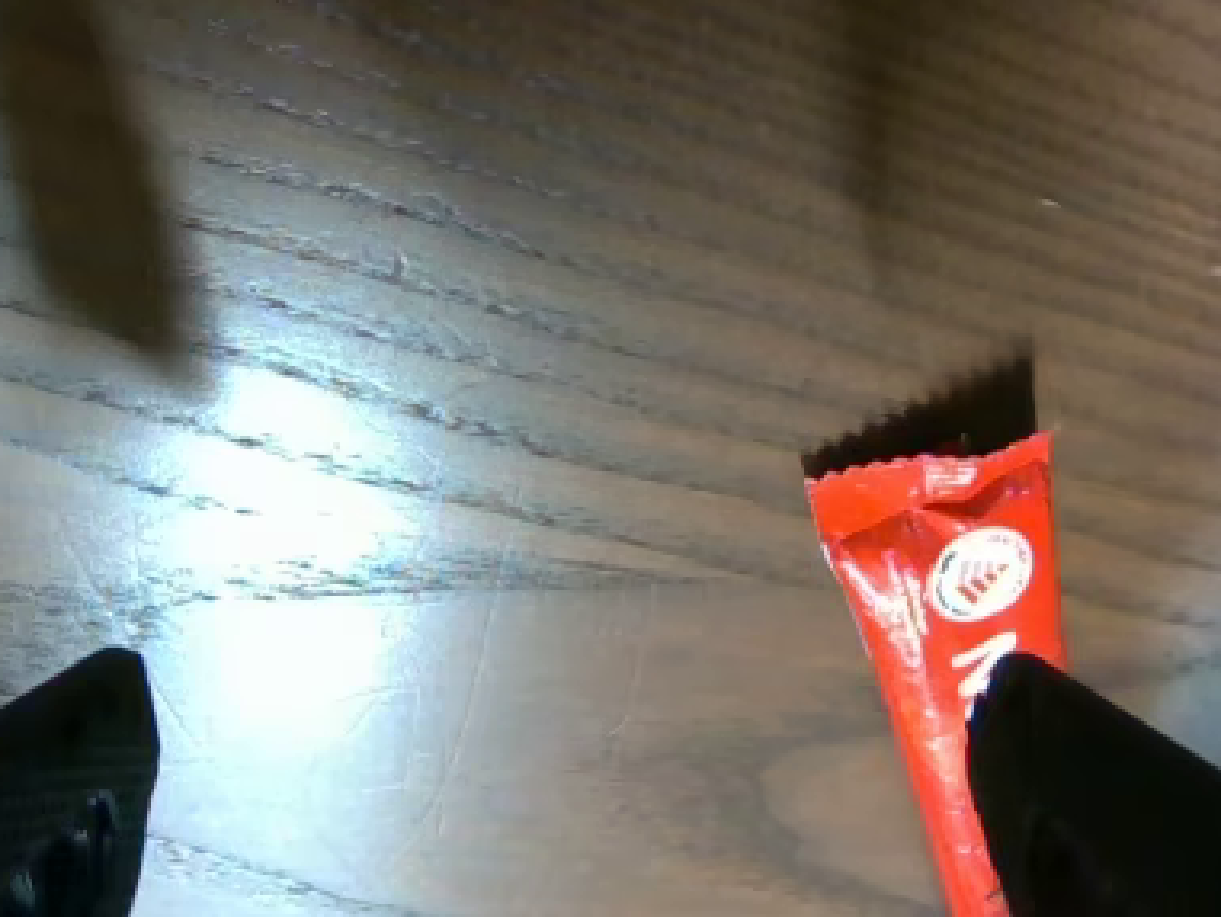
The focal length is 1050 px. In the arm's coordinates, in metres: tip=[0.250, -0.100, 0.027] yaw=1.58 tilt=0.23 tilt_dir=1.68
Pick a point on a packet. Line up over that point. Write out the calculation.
Packet: pixel (921, 485)
Where the gripper would land: (476, 477)
Offset right in the image ≈ 0.058 m
Offset up in the image ≈ -0.005 m
Image right, in the arm's axes = (cos(yaw), sin(yaw)) = (cos(1.58), sin(1.58)) = (-0.009, 1.000)
Image up, in the arm's axes = (-sin(yaw), cos(yaw)) = (-1.000, -0.009)
Move = offset right × image right + offset up × image up = 0.058 × (-0.009, 1.000) + (-0.005) × (-1.000, -0.009) = (0.004, 0.058) m
Target = tip + move = (0.250, -0.100) + (0.004, 0.058) = (0.254, -0.042) m
Distance to move = √(0.004² + 0.058²) = 0.058 m
Lined up before the move (within 0.02 m)? 0.058 ≥ 0.02, so no
